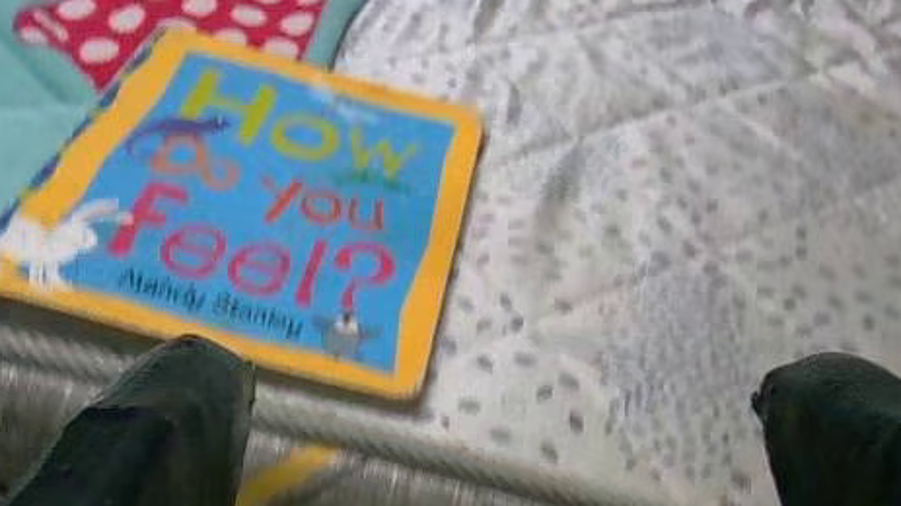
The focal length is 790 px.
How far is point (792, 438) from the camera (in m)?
0.094
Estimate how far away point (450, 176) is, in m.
0.365
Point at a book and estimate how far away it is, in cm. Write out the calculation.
Position in the image: (242, 207)
Endpoints: (59, 153), (451, 261)
Span in the image = √((451 − 59)² + (261 − 153)²) = 407 px
Actual span ≈ 16.6 cm
Depth = focal length × actual span ÷ span in the image = 790 × 16.6 ÷ 407 = 32.2 cm
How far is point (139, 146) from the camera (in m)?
0.335
